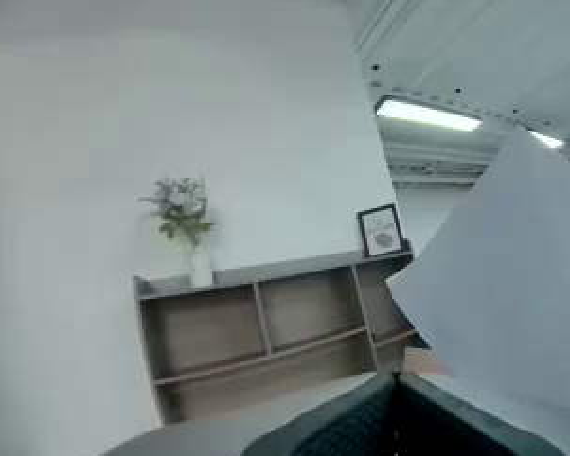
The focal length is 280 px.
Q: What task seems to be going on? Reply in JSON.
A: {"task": "handling a sheet of paper"}
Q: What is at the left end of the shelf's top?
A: A white vase of flowers
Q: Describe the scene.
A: A tilted view shows a grey shelf unit against a pale wall, with a vase of flowers and a small framed picture on top. A large white sheet fills the right side, and dark gripper jaws show at the bottom. Bright ceiling lights are visible at the upper right.
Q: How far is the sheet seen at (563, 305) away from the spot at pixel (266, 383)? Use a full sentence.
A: The distance separating the sheet seen at (563, 305) and the spot at pixel (266, 383) is roughly 3.0 feet.
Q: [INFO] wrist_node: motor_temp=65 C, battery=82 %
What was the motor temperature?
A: The motor temperature was 65 C.
